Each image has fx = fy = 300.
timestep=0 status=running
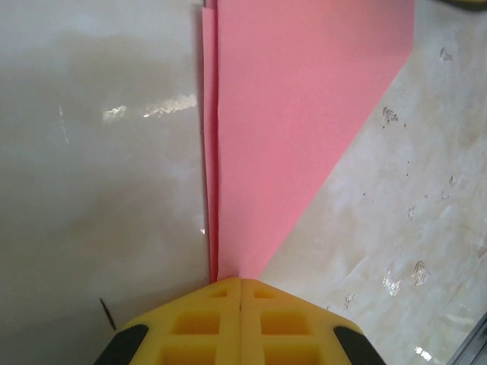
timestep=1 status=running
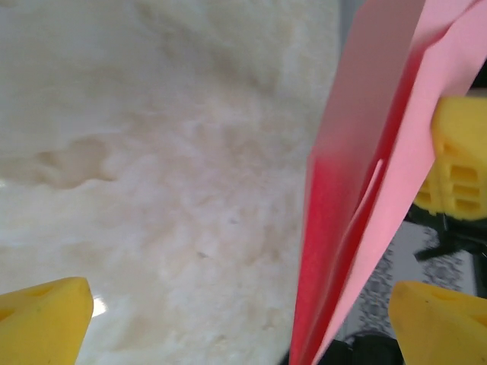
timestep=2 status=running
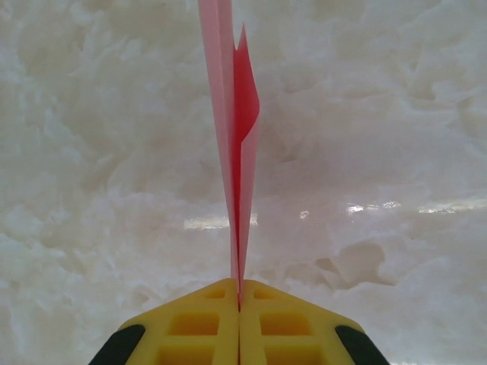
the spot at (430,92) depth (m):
0.17
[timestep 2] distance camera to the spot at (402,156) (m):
0.17
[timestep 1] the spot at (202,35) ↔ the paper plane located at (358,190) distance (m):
0.20
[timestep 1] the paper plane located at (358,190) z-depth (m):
0.10
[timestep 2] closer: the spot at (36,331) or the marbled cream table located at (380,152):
marbled cream table located at (380,152)
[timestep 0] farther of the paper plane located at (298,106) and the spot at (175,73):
paper plane located at (298,106)
